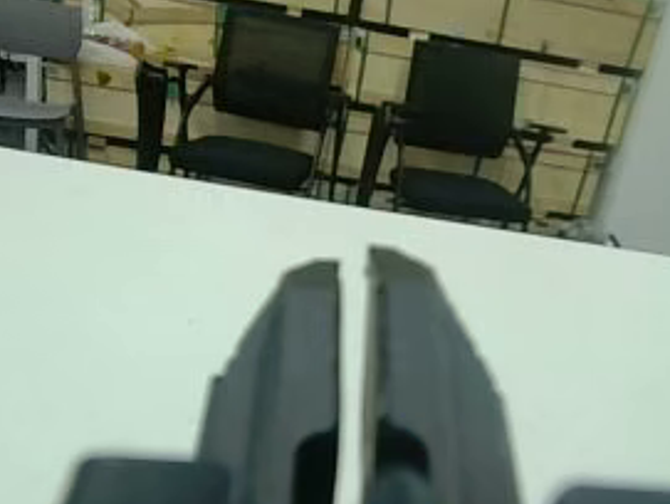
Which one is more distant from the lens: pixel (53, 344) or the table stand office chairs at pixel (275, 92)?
The table stand office chairs at pixel (275, 92) is further away.

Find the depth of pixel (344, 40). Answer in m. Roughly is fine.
3.04 m or so.

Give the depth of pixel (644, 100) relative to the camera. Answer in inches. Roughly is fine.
It's roughly 112 in from the lens.

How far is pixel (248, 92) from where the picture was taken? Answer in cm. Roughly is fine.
About 286 cm.

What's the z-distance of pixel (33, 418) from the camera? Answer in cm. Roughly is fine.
I'd say 29 cm.

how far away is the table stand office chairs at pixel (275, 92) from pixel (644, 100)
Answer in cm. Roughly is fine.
~140 cm

